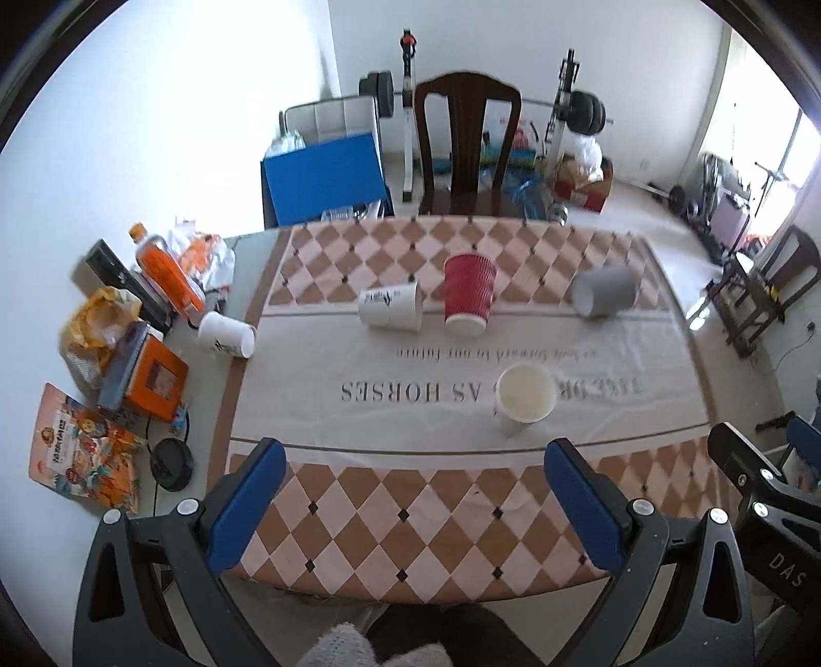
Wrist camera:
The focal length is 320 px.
Prompt: From which side of the photo should a sideways-moving cover start so that the grey cup at <604, 291> stays visible longer than the wooden chair at <467, 149>, right or left?
A. left
B. right
Response: A

Prompt: Imagine walking toward the camera from a point far beyond both objects along its line of sight. Which would you reach first, the red ribbed cup at <468, 294> or the wooden chair at <467, 149>?
A. the wooden chair
B. the red ribbed cup
Response: A

Prompt: When the orange bottle at <164, 274> is dragged toward the photo's centre, which side of it leads, left or right?
A. left
B. right
Response: B

Prompt: To focus on the white printed cup at <391, 307> instead of the wooden chair at <467, 149>, should a photographer set the lens nearer or farther?
A. farther
B. nearer
Response: B

Prompt: If your eyes travel down the frame, which of the wooden chair at <467, 149> or the grey cup at <604, 291> is the final one they meet?
A. the grey cup
B. the wooden chair
Response: A

